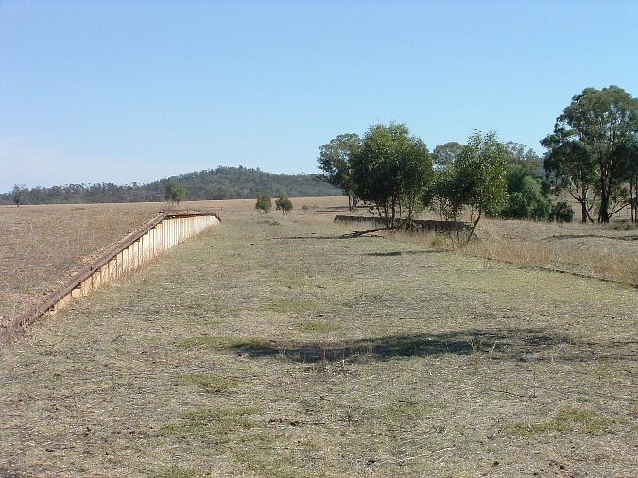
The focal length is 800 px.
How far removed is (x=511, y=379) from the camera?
8.38 m

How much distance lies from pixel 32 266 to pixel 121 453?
492 inches

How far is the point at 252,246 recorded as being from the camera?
1332 inches

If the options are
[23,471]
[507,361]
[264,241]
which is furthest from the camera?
[264,241]

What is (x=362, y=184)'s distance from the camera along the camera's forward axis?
43.3 meters

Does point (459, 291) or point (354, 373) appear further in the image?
point (459, 291)

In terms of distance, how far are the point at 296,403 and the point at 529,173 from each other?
212 ft

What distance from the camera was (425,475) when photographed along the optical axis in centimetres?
554

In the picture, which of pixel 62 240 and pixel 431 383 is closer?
pixel 431 383

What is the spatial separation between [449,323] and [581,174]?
5677cm

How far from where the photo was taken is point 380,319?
12.7 metres

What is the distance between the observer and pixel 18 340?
10.3 m

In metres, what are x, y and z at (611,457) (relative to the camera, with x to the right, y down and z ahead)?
(2.14, 1.61, 5.84)

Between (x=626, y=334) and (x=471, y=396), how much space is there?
4.27m

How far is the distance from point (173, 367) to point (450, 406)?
3.40 metres

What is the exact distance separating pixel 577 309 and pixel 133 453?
31.3ft

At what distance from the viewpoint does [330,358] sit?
959 cm

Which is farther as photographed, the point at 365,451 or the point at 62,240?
the point at 62,240

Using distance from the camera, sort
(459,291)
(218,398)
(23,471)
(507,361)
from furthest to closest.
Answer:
(459,291) → (507,361) → (218,398) → (23,471)

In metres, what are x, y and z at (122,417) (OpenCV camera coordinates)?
(-1.74, 1.57, 7.02)

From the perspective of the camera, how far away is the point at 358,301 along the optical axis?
1503cm

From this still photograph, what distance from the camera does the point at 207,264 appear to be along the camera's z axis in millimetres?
23875

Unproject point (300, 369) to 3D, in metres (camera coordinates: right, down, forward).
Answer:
(-0.21, 1.48, 8.97)
